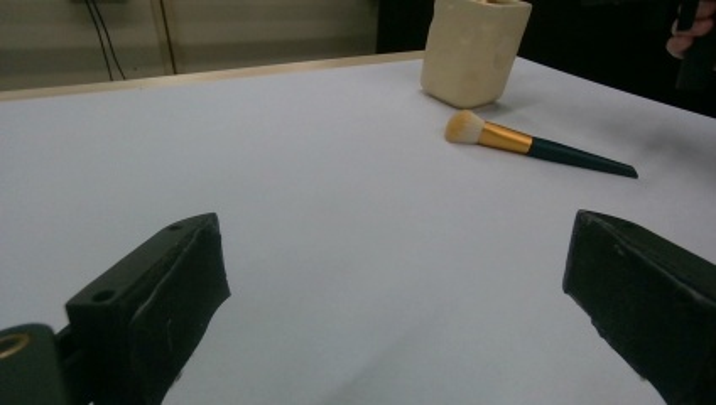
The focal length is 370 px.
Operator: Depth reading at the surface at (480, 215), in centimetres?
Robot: 25.8 centimetres
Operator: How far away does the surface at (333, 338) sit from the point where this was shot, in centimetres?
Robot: 17.0 centimetres
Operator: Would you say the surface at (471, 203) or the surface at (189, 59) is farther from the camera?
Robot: the surface at (189, 59)
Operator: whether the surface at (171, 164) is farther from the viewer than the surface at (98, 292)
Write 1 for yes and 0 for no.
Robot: 1
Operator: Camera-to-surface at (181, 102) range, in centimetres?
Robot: 35.8 centimetres
